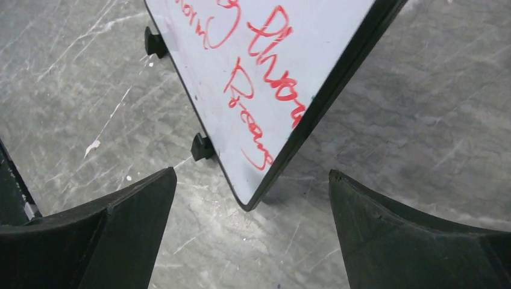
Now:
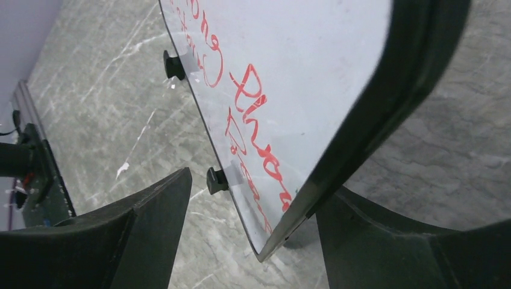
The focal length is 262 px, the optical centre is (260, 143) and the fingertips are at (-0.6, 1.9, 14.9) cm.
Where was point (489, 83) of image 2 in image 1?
[427, 63]
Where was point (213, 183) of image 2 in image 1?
[200, 148]
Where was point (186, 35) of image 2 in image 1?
[183, 6]
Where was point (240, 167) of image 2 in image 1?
[239, 116]
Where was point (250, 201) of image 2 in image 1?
[247, 147]
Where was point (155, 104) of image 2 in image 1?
[131, 81]
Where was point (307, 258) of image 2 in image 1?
[286, 211]
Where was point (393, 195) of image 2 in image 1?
[358, 152]
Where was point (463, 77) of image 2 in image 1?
[409, 59]
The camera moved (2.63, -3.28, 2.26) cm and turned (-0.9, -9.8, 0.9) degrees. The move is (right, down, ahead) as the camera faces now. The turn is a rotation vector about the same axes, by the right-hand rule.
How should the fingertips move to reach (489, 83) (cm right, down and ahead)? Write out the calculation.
Match in image 1: (427, 63)
Lens distortion: small
With the camera's turn undone = (427, 63) rotated by (0.9, 9.8, -0.9) degrees = (498, 43)
Parallax in y = 43 − 83 = -40 px
Pixels from centre = 43 − 143 = -100 px
Depth = (focal length × move down − pixels from centre × move ahead) ÷ parallax = (262 × (-3.28) − (-100) × 2.26) ÷ (-40) = (-859.36 − (-226)) ÷ (-40) = -633.36 ÷ (-40) = 15.8 cm
Right of the camera ≈ 14.0 cm
Down from the camera ≈ -3.7 cm
Offset = (right, down, depth) − fingertips = (14.0, -3.7, 15.8) − (-0.6, 1.9, 14.9) = (14.6, -5.6, 0.9) cm
Between the fingers? no
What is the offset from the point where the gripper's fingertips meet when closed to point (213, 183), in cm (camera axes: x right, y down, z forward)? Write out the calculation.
Match in image 1: (200, 148)
Lens distortion: small
With the camera's turn undone = (200, 148) rotated by (0.9, 9.8, -0.9) degrees = (246, 144)
Parallax in y = 144 − 183 = -39 px
Pixels from centre = 144 − 143 = 1 px
Depth = (focal length × move down − pixels from centre × move ahead) ÷ parallax = (262 × (-3.28) − 1 × 2.26) ÷ (-39) = (-859.36 − 2.26) ÷ (-39) = -861.62 ÷ (-39) = 22.1 cm
Right of the camera = (x − centre x) × depth ÷ focal length = (213 − 260) × 22.1 ÷ 262 = -4.0 cm
Down from the camera = (y − centre y) × depth ÷ focal length = (183 − 143) × 22.1 ÷ 262 = 3.4 cm
Offset = (right, down, depth) − fingertips = (-4.0, 3.4, 22.1) − (-0.6, 1.9, 14.9) = (-3.4, 1.5, 7.2) cm
Between the fingers? no
